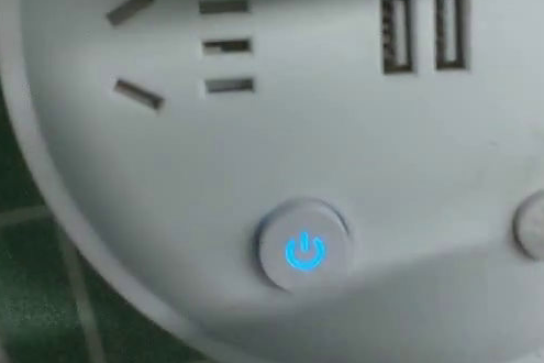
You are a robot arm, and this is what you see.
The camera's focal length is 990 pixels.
Q: The blue-lit button seen at (306, 246) less wide than 1.1 inches?
[A] No
[B] Yes
A: B
